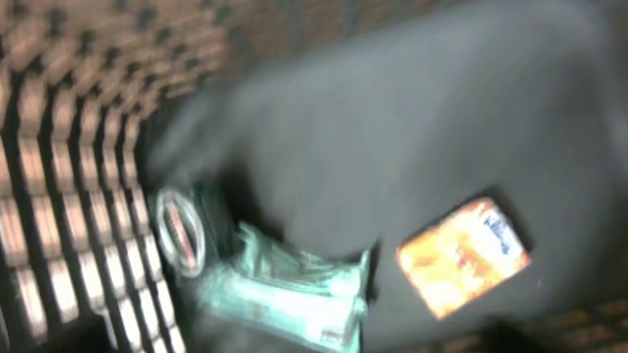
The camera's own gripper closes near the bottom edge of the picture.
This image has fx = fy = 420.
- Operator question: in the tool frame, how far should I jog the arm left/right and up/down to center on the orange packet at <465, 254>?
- Right: 11.6 cm and down: 9.5 cm
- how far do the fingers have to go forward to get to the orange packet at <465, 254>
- 17.0 cm
